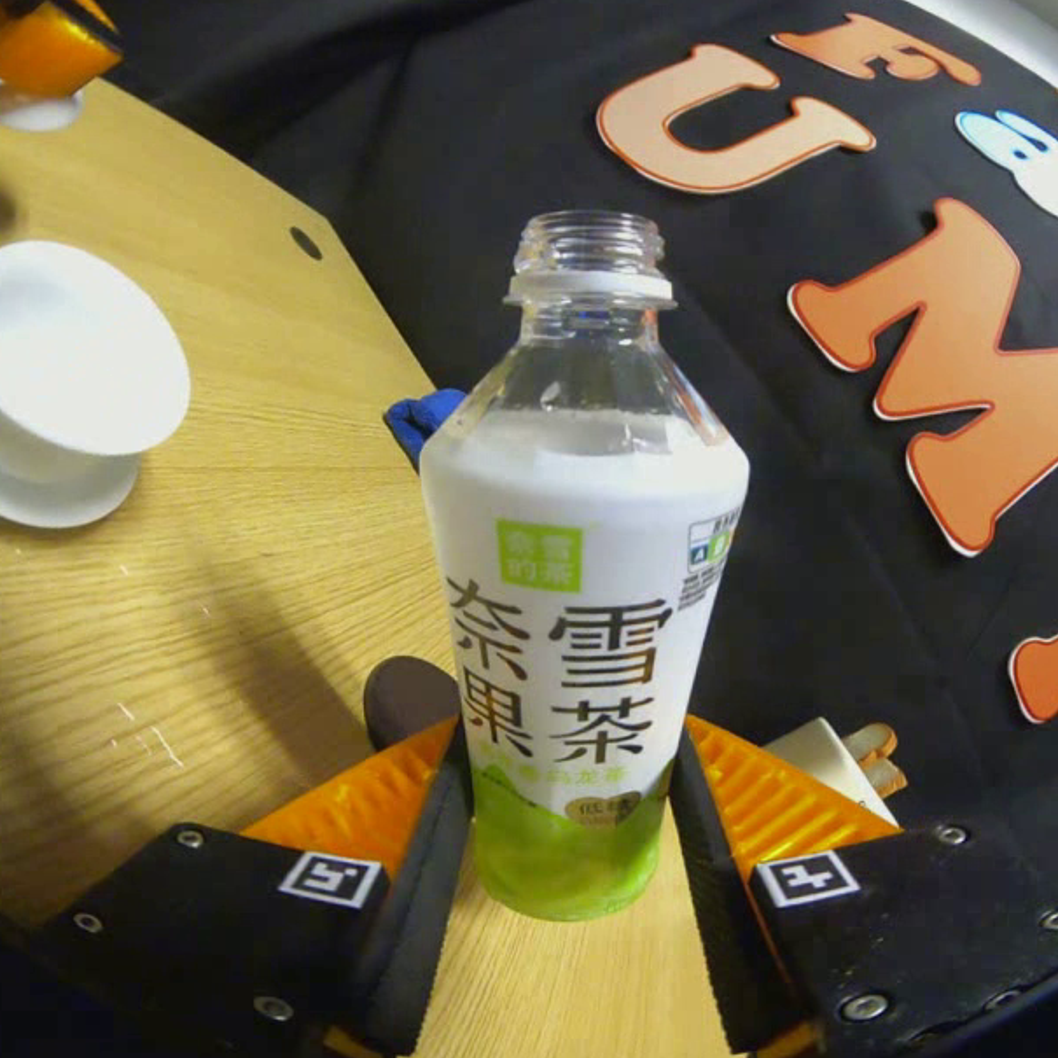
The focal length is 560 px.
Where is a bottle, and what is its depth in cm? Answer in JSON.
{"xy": [581, 459], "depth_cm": 8.2}
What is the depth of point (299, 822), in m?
0.081
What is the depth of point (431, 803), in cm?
9.4
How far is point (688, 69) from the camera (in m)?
0.587
